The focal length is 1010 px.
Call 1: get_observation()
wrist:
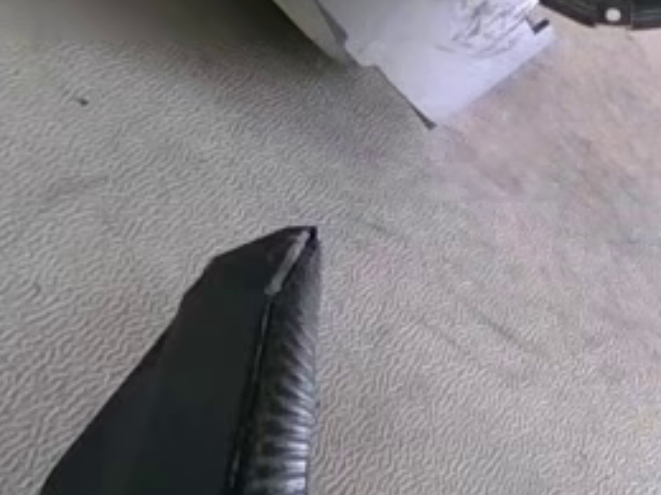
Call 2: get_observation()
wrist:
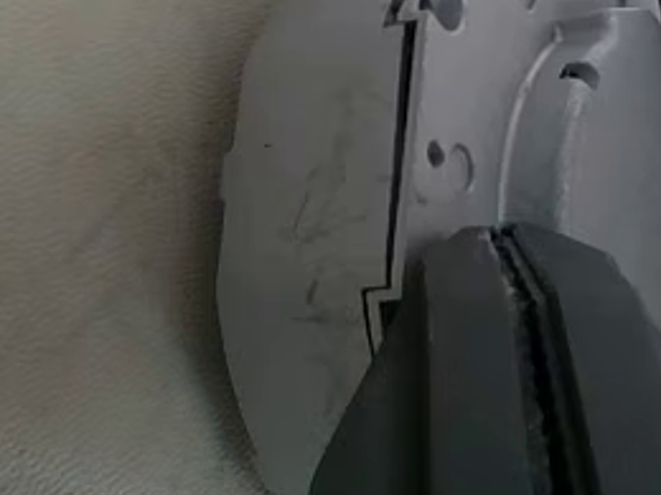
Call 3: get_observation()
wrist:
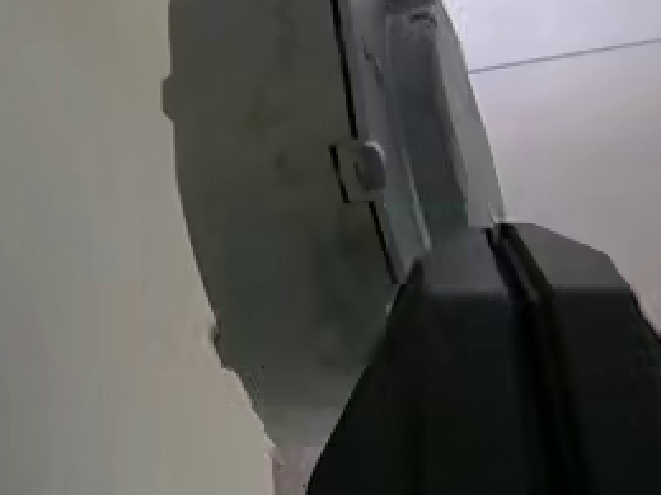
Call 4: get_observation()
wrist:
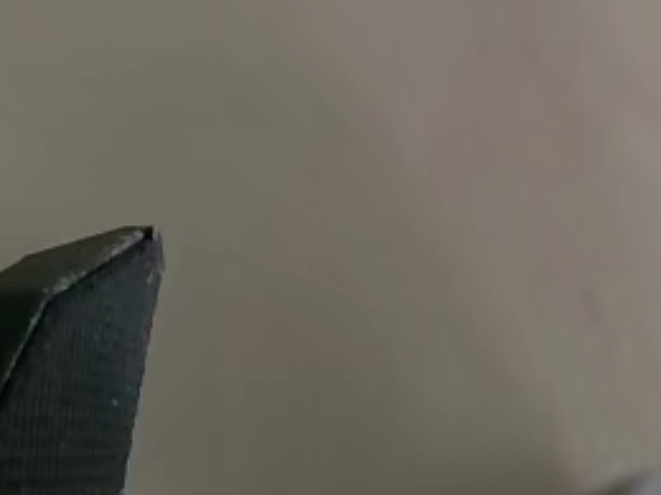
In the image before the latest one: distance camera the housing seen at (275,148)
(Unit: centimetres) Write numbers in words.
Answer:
Eleven centimetres
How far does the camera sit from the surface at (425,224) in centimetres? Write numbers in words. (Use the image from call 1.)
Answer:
Eighteen centimetres
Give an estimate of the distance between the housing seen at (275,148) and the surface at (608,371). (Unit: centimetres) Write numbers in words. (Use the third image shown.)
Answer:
Five centimetres
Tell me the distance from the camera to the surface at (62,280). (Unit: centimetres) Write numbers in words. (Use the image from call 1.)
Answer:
Twelve centimetres
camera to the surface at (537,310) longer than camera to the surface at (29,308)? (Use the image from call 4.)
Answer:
Yes
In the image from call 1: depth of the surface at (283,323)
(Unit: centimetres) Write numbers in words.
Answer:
Ten centimetres
